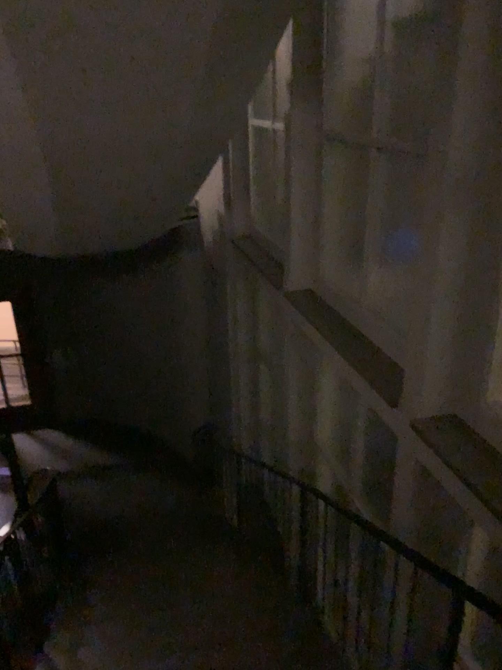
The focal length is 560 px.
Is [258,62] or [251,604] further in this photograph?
[251,604]

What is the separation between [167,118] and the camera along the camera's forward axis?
2895mm

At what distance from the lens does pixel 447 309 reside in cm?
210

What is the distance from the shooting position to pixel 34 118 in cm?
268

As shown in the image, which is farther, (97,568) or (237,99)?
(97,568)

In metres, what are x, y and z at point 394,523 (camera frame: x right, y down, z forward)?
(0.65, 0.87, 2.49)

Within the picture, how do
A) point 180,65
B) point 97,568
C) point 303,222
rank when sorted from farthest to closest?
point 97,568 → point 303,222 → point 180,65

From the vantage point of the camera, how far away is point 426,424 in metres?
2.26

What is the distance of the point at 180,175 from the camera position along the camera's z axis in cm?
390

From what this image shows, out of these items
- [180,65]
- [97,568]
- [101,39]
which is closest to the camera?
[101,39]

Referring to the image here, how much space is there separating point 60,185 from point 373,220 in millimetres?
2052

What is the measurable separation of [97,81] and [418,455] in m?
2.10

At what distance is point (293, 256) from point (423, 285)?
62.5 inches

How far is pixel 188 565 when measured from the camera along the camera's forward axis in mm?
4406

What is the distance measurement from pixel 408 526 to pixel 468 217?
1378 millimetres

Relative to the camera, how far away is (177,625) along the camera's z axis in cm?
337

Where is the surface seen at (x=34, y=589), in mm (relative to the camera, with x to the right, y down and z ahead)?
(-1335, 1614, 3447)

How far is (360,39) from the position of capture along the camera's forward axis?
2947 millimetres

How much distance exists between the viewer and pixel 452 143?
1.87 meters

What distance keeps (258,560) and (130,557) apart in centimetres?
115

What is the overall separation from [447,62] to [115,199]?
2763mm

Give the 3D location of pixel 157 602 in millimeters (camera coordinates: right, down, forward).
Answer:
(-628, 1851, 3764)

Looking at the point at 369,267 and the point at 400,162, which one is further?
the point at 369,267
